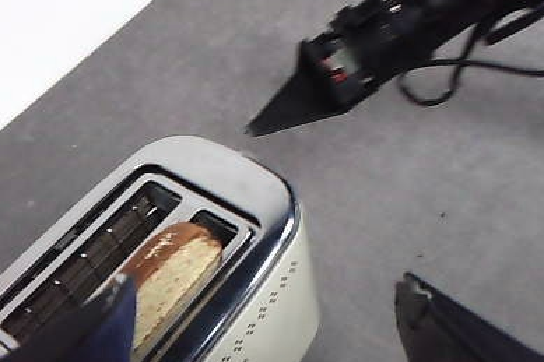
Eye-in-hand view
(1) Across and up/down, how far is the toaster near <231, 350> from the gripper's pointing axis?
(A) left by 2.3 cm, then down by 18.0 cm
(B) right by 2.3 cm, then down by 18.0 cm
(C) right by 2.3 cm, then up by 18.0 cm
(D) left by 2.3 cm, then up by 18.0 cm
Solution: (A)
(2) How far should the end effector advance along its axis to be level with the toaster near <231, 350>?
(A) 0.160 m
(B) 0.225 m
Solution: (B)
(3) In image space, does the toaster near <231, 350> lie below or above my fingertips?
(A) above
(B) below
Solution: (B)
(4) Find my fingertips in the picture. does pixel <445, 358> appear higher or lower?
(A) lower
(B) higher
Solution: (A)
